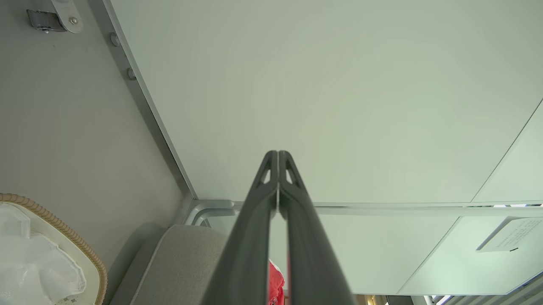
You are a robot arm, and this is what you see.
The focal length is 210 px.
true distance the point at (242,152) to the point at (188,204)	46 centimeters.
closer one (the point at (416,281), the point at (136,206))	The point at (136,206).
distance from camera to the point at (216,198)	88 centimeters.
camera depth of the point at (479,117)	55 centimeters.
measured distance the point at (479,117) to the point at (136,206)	105 centimeters.
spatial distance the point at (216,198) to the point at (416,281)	125 centimeters.
